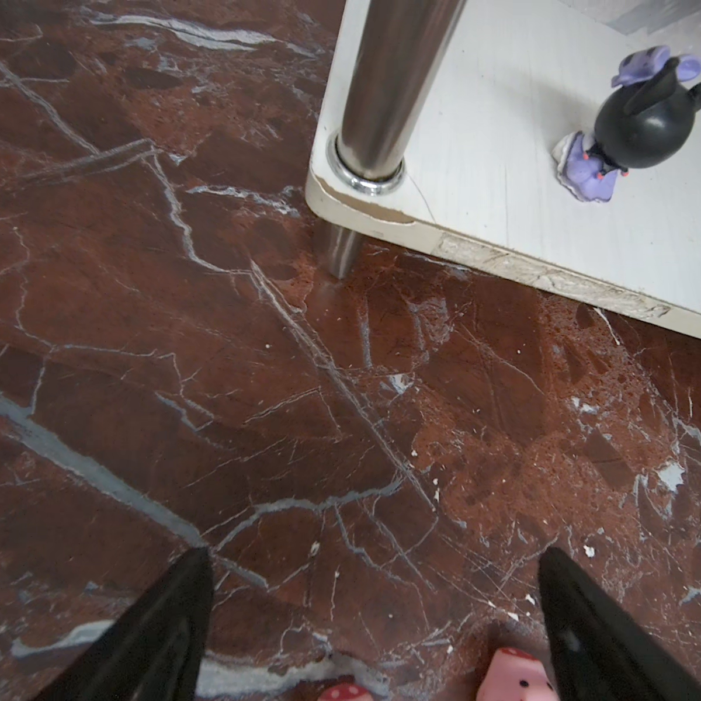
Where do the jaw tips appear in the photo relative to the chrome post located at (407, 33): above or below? below
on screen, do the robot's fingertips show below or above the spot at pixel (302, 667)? above
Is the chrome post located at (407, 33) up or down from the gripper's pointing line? up
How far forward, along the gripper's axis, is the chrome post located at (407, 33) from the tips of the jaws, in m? 0.061 m
